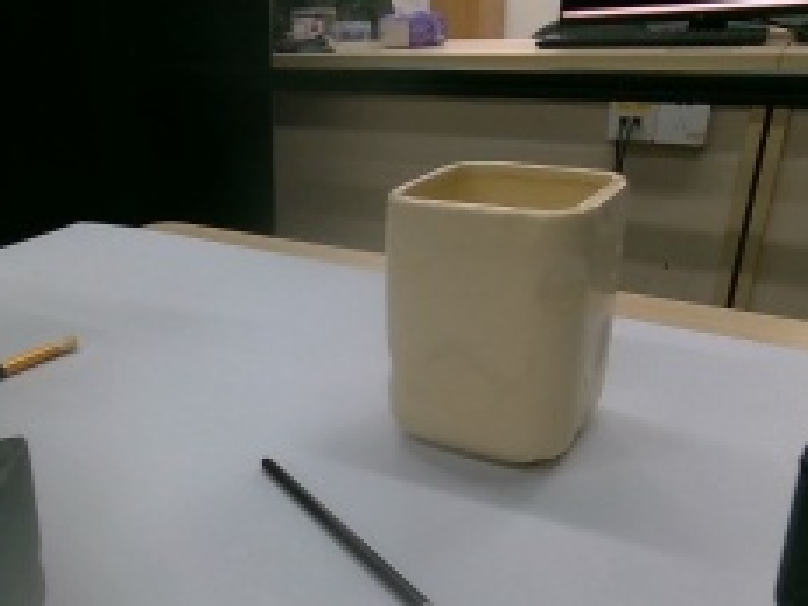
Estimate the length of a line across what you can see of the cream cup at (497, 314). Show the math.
Actual size ~ 13.5 cm
Edge pixels: (484, 458), (511, 161)
Size in pixels = sqrt((511 - 484)**2 + (458 - 161)**2) = 298 px
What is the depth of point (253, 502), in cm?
31.2
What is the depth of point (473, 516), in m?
0.297
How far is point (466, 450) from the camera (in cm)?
32.7
